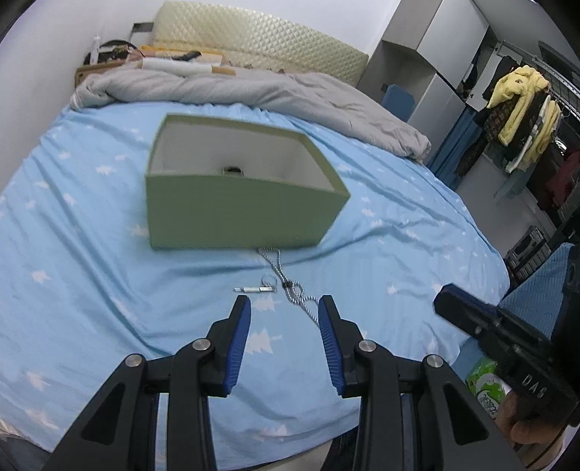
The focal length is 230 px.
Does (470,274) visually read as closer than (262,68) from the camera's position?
Yes

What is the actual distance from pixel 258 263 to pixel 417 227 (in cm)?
44.7

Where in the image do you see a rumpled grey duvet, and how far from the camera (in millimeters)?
(249,92), 653 millimeters

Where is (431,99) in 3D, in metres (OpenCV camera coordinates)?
(1.272, -1.224, 1.513)

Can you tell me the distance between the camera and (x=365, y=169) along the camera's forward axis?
63.3cm

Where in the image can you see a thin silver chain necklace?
[290, 292]

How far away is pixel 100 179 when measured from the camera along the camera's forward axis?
278 mm

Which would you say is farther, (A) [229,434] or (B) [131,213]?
(B) [131,213]

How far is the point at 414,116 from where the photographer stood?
1646 mm

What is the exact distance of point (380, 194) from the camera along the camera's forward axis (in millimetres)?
576

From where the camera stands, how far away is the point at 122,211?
10.33 inches

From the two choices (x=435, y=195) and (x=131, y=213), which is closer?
(x=131, y=213)

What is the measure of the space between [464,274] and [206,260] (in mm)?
610

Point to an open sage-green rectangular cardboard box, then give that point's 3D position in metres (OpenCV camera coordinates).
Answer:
(241, 217), at (-0.054, -0.021, 0.256)

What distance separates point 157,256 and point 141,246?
2.6cm

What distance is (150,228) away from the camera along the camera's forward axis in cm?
21.9

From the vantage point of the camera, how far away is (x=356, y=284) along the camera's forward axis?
1.075ft

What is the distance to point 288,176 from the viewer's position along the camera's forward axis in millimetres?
429

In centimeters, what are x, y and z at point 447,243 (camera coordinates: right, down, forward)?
(46.0, 2.1, 56.0)

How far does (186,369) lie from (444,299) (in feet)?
0.492
